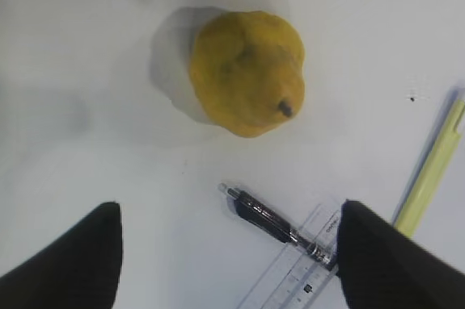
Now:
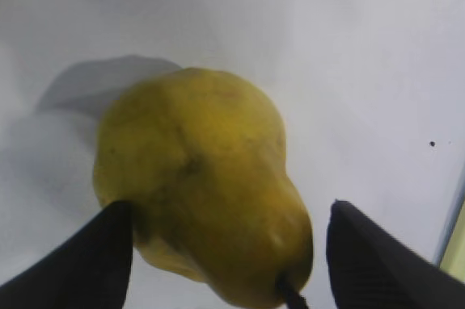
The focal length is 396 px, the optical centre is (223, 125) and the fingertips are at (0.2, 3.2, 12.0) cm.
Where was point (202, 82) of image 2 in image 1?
[259, 14]
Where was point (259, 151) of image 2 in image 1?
[285, 53]
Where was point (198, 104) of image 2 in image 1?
[255, 23]
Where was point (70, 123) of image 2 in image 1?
[173, 41]
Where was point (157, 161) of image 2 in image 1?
[228, 48]
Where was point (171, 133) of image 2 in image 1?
[238, 34]
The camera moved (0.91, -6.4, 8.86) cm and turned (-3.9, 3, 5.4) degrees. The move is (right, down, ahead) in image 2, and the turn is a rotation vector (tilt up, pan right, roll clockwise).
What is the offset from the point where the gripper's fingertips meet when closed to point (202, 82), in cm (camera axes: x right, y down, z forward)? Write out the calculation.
Same point in image 1: (259, 14)
Lens distortion: small
Without the rotation = (259, 14) rotated by (3.9, -3, -5.4) degrees = (227, -17)
Parallax in y = -17 - 82 = -99 px
Pixels from centre = -17 - 125 = -142 px
Depth = (focal length * move down - pixels from centre * move ahead) / parallax = (396 * (-6.4) - (-142) * 8.86) / (-99) = (-2534.4 - (-1258.12)) / (-99) = -1276.28 / (-99) = 12.9 cm
Right of the camera = (x - centre x) * depth / focal length = (202 - 223) * 12.9 / 396 = -0.7 cm
Down from the camera = (y - centre y) * depth / focal length = (82 - 125) * 12.9 / 396 = -1.4 cm
Offset = (right, down, depth) - fingertips = (-0.7, -1.4, 12.9) - (0.2, 3.2, 12.0) = (-0.9, -4.6, 0.9) cm
Between the fingers? no
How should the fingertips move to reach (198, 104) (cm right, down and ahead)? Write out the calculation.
Same point in image 1: (255, 23)
Lens distortion: small
Without the rotation = (255, 23) rotated by (3.9, -3, -5.4) degrees = (223, -8)
Parallax in y = -8 - 104 = -112 px
Pixels from centre = -8 - 125 = -133 px
Depth = (focal length * move down - pixels from centre * move ahead) / parallax = (396 * (-6.4) - (-133) * 8.86) / (-112) = (-2534.4 - (-1178.38)) / (-112) = -1356.02 / (-112) = 12.1 cm
Right of the camera = (x - centre x) * depth / focal length = (198 - 223) * 12.1 / 396 = -0.8 cm
Down from the camera = (y - centre y) * depth / focal length = (104 - 125) * 12.1 / 396 = -0.6 cm
Offset = (right, down, depth) - fingertips = (-0.8, -0.6, 12.1) - (0.2, 3.2, 12.0) = (-1.0, -3.8, 0.1) cm
Between the fingers? no
